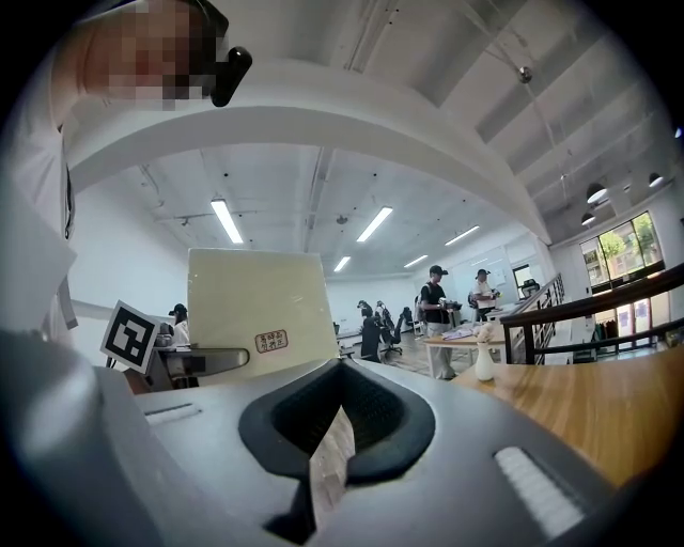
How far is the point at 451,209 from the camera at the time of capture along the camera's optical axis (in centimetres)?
392.4

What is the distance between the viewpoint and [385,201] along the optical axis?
3410 millimetres

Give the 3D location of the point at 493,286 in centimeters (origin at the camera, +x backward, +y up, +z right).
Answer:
(-386.5, -32.5, 460.1)

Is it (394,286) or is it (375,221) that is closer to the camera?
(375,221)

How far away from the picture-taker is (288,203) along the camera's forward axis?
2875 mm

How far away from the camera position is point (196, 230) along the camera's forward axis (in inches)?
109.54

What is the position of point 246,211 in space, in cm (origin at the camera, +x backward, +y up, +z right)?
(-274.5, 126.6, -185.7)

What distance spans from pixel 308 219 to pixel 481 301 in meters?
3.968

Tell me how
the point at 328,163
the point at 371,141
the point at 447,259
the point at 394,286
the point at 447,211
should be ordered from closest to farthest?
the point at 371,141 → the point at 328,163 → the point at 447,211 → the point at 447,259 → the point at 394,286

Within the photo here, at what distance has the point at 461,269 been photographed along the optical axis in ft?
16.190

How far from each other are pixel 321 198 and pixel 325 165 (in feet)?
2.330

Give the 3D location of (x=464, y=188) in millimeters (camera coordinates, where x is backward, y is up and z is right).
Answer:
(-1207, 832, 1157)

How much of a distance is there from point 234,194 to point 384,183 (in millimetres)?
2784

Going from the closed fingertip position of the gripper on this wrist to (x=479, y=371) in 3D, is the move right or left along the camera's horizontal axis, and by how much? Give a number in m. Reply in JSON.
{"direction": "right", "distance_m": 0.708}

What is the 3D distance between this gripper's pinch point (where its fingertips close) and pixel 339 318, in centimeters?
567.2

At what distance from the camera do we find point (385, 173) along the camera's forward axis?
264.3cm

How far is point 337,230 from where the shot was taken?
428.2 cm

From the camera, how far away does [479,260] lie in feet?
14.226

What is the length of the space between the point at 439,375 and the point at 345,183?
11.696ft

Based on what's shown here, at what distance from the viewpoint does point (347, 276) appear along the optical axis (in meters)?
6.010

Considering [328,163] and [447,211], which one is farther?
[447,211]

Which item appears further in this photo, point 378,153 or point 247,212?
point 247,212

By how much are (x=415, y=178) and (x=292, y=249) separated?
3.642m

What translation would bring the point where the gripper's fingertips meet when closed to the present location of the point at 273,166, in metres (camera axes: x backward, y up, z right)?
(-1.928, 1.698, -1.024)

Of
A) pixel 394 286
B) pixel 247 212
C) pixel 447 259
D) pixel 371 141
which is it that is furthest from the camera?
pixel 394 286

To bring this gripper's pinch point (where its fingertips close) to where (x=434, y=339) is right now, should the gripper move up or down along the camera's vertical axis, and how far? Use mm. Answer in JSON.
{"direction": "down", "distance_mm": 717}

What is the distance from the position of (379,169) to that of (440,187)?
5.377 feet
